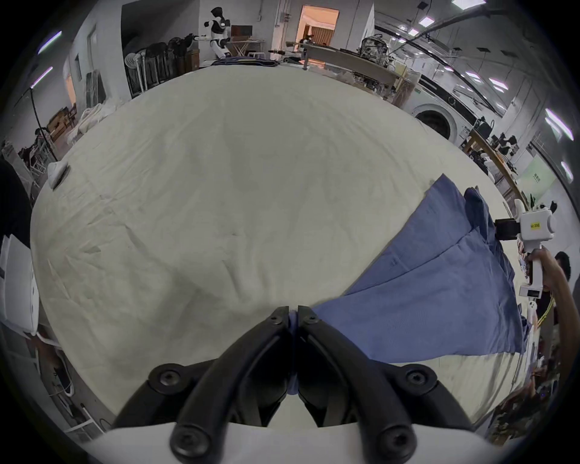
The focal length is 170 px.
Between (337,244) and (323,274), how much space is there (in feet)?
0.110

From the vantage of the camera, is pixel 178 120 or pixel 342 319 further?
pixel 178 120

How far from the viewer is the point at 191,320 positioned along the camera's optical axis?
4.15 inches

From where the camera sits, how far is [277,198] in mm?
170

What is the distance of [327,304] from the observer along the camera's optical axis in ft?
0.436

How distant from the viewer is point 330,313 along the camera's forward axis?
132 millimetres

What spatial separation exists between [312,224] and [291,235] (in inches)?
0.96

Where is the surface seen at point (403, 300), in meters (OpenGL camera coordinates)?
(0.119, -0.072, -0.148)

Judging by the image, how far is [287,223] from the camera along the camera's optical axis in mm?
159

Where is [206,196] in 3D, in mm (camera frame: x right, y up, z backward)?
(-83, 36, -156)

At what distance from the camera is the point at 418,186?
24.2cm

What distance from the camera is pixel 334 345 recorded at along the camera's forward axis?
3.06 inches

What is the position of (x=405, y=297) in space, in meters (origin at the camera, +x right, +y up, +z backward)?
(0.123, -0.070, -0.149)

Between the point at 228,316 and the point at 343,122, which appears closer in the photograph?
the point at 228,316

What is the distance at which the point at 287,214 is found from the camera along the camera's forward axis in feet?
0.537

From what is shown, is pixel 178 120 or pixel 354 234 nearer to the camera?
pixel 354 234

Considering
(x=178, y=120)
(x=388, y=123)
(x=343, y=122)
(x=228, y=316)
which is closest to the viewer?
(x=228, y=316)

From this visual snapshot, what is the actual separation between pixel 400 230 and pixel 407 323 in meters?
0.111

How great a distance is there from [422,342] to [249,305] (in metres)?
0.195

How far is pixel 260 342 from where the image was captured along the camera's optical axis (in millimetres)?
80

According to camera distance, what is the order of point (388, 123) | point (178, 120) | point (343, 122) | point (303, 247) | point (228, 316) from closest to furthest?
point (228, 316) → point (303, 247) → point (178, 120) → point (343, 122) → point (388, 123)

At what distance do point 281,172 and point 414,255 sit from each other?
0.605 feet

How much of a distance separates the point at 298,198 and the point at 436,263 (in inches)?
7.89
